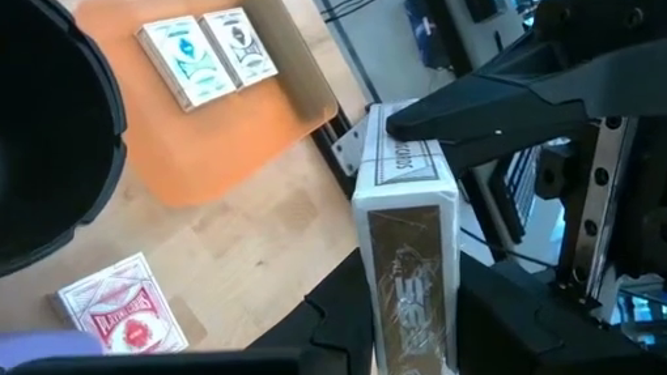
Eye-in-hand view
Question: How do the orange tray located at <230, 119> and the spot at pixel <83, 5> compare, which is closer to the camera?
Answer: the spot at pixel <83, 5>

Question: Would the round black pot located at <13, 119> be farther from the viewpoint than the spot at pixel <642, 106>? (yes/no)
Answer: yes

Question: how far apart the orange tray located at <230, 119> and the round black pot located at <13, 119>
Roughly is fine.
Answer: 22 cm

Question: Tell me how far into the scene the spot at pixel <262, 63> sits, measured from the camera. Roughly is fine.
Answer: 54 cm

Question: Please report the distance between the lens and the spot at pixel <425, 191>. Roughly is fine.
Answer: 8 cm

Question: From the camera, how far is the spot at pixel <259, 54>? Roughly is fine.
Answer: 54 cm

